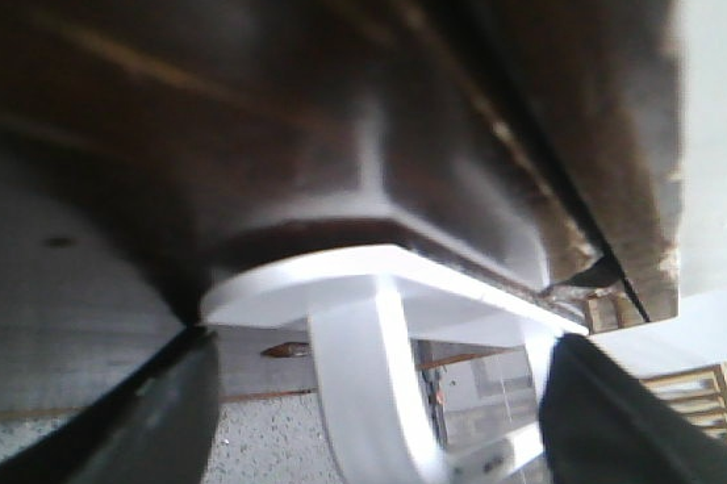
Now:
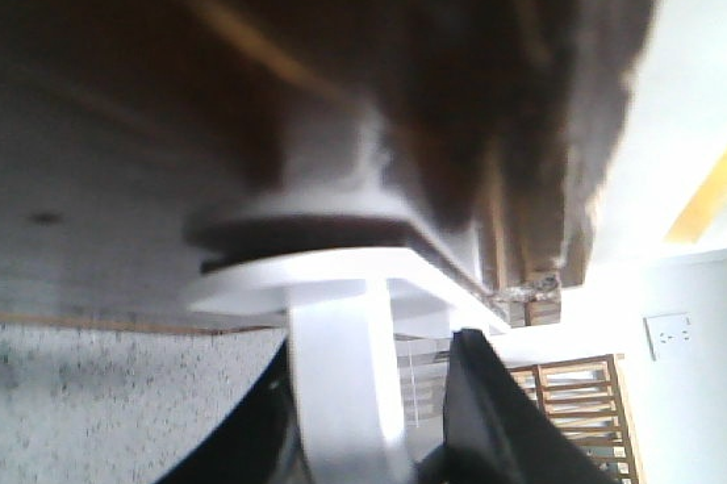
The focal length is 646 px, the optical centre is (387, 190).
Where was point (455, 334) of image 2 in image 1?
moved
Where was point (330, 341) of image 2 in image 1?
moved
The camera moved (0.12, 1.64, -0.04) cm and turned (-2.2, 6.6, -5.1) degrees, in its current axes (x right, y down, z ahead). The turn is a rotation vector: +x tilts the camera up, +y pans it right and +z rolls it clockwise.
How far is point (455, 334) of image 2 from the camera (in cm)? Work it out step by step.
Match in image 1: it moved, so can't triangulate
Depth ~ 11.1 cm
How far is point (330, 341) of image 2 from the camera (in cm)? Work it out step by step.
Match in image 1: it moved, so can't triangulate
Depth ~ 9.0 cm
